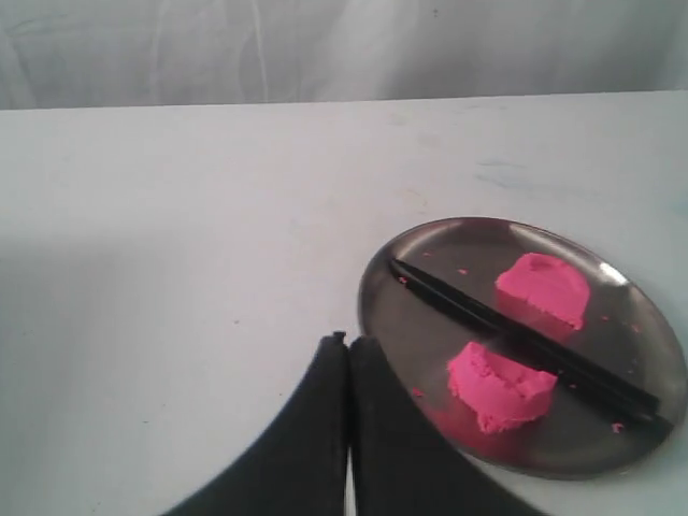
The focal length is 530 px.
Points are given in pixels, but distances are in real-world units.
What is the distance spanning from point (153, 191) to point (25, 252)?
133 millimetres

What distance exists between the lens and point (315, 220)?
0.542 m

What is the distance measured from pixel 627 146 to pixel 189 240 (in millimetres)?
580

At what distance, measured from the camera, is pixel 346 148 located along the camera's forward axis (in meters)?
0.659

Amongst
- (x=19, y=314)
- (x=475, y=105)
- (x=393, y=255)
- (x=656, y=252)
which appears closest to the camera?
(x=19, y=314)

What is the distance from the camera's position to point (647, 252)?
54.4 centimetres

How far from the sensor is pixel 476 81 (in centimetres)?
85.0

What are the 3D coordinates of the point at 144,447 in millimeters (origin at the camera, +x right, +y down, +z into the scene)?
(-127, 137, 342)

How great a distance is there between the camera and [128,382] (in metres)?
0.378

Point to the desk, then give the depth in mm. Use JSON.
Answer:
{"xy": [162, 269], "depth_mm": 469}

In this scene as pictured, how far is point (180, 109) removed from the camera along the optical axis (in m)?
0.709

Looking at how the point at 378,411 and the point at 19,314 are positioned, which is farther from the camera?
the point at 19,314

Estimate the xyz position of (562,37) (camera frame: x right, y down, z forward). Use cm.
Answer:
(34.1, -30.6, 82.8)

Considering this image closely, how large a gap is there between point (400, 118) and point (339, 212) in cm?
23.5

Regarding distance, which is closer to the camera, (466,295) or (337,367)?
(337,367)

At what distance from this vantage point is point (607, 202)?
1.993 ft

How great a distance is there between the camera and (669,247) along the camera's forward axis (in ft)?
1.816

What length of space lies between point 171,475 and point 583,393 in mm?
297
